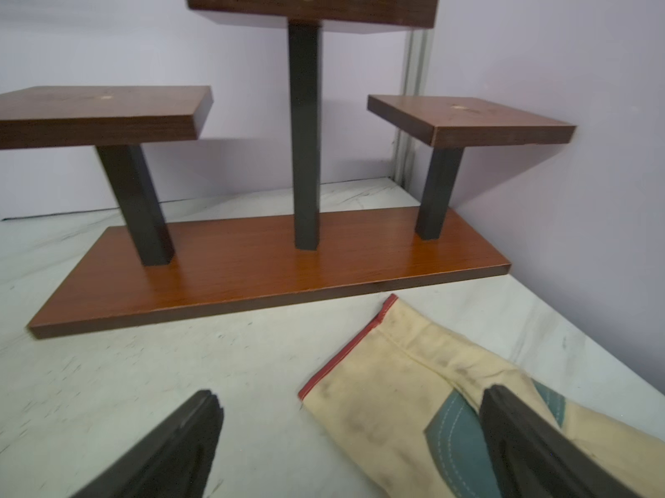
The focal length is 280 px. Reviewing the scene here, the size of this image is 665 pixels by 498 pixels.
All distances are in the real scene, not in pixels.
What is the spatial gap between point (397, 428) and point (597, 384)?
7.18 inches

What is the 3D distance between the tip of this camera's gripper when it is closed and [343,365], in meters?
0.133

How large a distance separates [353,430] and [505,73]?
1.254 ft

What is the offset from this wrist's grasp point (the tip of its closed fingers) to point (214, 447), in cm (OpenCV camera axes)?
(-4.7, 1.5, 0.4)

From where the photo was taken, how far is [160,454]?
74mm

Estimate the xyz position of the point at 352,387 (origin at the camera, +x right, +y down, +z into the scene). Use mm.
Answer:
(16, 97, 211)

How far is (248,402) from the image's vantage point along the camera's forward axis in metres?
0.212

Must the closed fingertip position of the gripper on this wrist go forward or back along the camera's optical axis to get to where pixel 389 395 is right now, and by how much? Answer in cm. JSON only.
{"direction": "forward", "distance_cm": 11.4}

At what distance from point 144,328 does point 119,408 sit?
0.070 meters

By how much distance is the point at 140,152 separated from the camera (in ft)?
0.837

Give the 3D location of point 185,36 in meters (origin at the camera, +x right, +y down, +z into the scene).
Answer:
(-0.184, -0.250, 0.360)

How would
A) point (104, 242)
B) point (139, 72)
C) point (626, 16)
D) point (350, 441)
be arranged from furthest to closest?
point (139, 72)
point (104, 242)
point (626, 16)
point (350, 441)

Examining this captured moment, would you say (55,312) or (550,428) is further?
(55,312)

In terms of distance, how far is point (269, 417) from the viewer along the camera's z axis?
20.3 centimetres

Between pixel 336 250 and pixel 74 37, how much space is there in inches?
14.72

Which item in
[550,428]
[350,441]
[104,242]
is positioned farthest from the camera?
[104,242]

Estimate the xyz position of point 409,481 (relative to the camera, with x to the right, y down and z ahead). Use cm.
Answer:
(4.7, 13.0, 16.7)

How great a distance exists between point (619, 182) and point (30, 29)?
61.0 cm

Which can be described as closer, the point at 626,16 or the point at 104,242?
the point at 626,16

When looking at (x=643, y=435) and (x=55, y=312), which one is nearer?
(x=643, y=435)

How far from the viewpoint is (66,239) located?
0.373 m

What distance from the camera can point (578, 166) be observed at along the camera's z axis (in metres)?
0.258

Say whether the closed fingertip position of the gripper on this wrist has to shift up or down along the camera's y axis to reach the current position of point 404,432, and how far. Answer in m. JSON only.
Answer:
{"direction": "down", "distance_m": 0.067}

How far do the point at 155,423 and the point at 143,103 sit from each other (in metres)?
0.216

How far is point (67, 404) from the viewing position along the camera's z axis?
210mm

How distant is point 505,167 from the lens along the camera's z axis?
13.19 inches

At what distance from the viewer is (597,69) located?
23.0 cm
